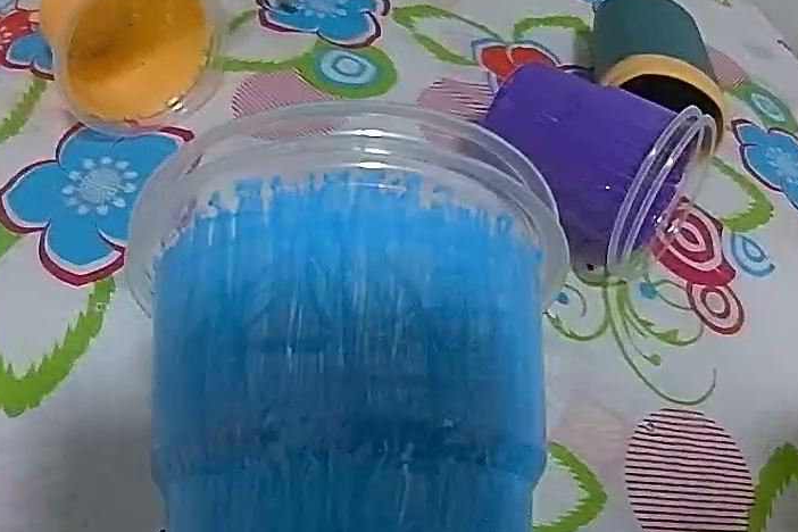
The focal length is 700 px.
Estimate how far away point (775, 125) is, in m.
0.363
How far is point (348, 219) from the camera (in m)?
0.087
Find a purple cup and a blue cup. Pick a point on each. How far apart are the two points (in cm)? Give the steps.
Purple cup: pixel (600, 165), depth ~ 23.1 cm
Blue cup: pixel (348, 435), depth ~ 8.1 cm
Gap across the image ~ 12.2 cm
Depth gap = 23.1 - 8.1 = 15.0 cm
Total distance = sqrt(gap across the image**2 + depth gap**2) = sqrt(12.2**2 + 15.0**2) = 19.3 cm
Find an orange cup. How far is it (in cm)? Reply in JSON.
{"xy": [130, 42], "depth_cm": 29.9}
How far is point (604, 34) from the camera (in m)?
0.318
